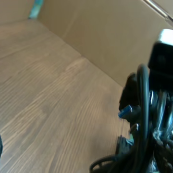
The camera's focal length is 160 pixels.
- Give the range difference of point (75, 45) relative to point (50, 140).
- 47.8cm
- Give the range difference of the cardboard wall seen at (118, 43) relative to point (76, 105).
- 22.6cm
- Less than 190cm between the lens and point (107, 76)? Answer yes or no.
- yes
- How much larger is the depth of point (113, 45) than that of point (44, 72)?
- 21.7cm
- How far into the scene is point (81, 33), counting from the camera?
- 91.8cm
